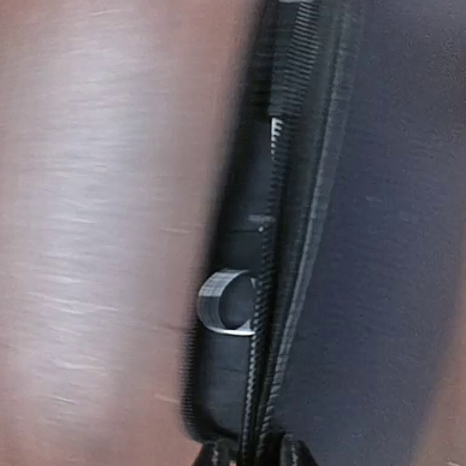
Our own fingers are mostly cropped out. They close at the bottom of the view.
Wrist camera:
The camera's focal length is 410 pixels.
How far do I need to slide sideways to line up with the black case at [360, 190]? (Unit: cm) Right by 4.5 cm
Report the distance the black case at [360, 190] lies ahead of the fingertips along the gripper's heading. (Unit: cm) Around 9.8 cm
